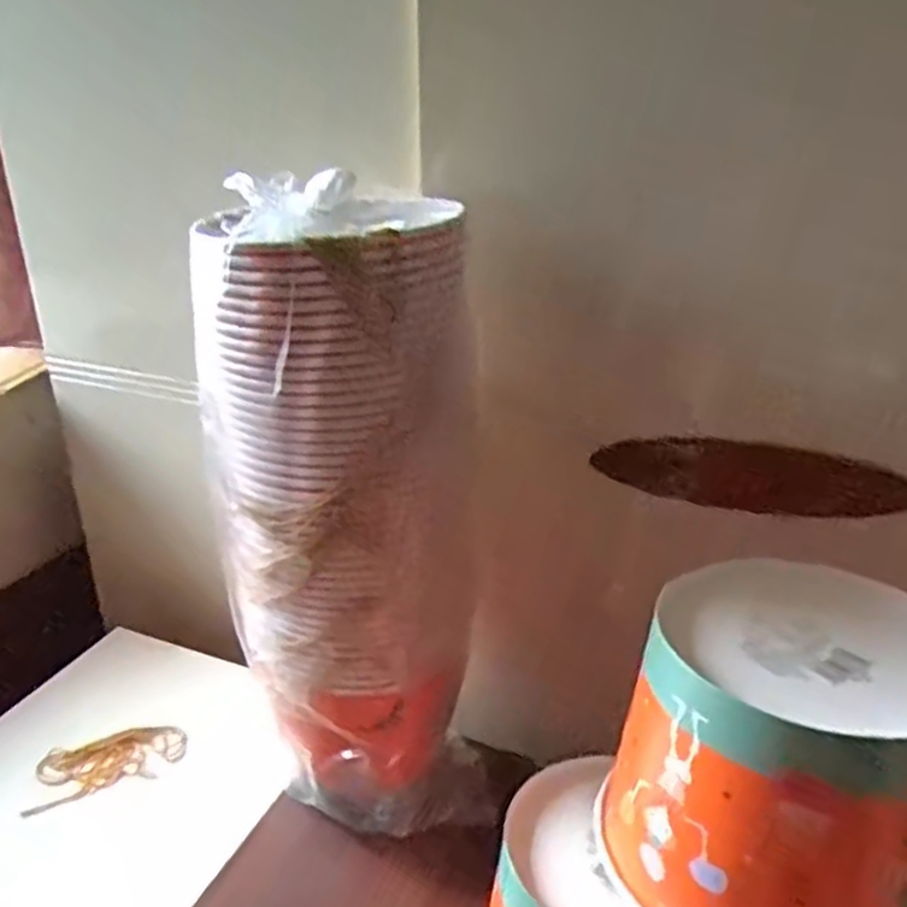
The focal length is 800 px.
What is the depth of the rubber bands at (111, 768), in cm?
67.5
